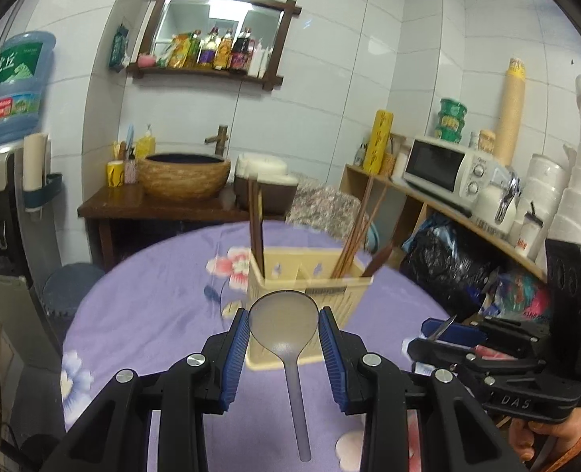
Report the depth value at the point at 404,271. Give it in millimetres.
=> 907 millimetres.
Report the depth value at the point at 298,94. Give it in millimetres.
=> 1156 millimetres.
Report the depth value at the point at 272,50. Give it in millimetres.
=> 979 millimetres.
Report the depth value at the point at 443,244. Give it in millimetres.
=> 776 millimetres.
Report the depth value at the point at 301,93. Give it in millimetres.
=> 1158 millimetres.
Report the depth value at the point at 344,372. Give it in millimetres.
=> 72 millimetres.
